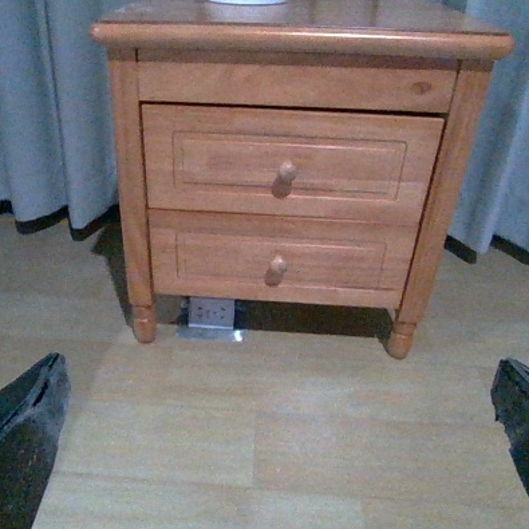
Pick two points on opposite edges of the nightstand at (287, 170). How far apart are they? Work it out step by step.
Actual size ≈ 42.1 cm
Edges: (117, 160), (461, 182)
Apparent size = √((461 - 117)² + (182 - 160)²) = 345 px
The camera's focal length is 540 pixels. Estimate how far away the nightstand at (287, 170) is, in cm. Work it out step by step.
Depth = focal length · actual size / apparent size = 540 · 42.1 / 345 = 65.9 cm
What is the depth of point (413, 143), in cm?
63.0
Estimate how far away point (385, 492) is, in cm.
65.6
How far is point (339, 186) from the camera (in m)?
0.660
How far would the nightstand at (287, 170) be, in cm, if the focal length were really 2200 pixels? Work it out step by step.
Depth = focal length · actual size / apparent size = 2200 · 42.1 / 345 = 268.5 cm
